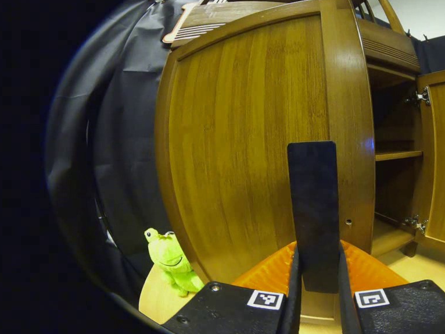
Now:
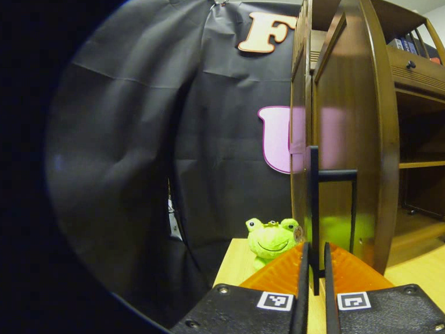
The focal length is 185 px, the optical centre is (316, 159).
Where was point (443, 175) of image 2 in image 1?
[398, 171]
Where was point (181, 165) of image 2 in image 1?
[99, 171]
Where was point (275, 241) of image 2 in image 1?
[166, 256]
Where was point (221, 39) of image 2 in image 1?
[148, 35]
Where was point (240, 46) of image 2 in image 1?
[165, 38]
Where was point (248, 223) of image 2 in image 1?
[146, 233]
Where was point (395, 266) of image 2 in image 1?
hidden
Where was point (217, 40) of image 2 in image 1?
[143, 37]
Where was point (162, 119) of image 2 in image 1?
[78, 127]
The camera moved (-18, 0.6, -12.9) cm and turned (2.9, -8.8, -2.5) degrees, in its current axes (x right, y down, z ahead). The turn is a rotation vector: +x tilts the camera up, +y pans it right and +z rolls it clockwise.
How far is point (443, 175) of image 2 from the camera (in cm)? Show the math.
In image 1: (398, 171)
Lens distortion: too large to triangulate
Estimated depth ≈ 58.4 cm
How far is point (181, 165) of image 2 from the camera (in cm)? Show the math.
In image 1: (99, 171)
Lens distortion: too large to triangulate
Estimated depth ≈ 45.4 cm
